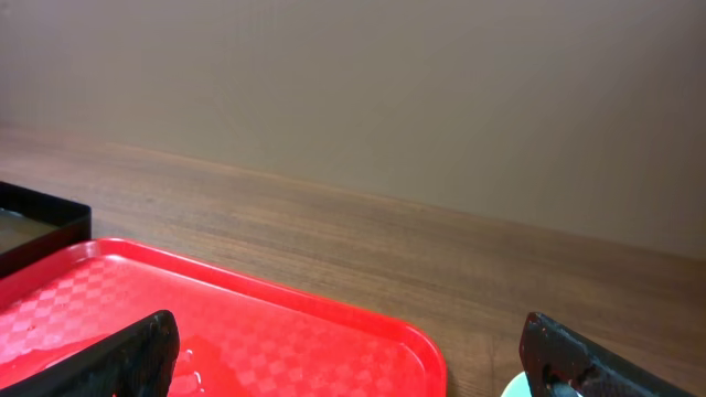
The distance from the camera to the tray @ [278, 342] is 32.2 cm.
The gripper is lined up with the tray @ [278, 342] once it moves 6.5 cm to the left and 18.2 cm down.
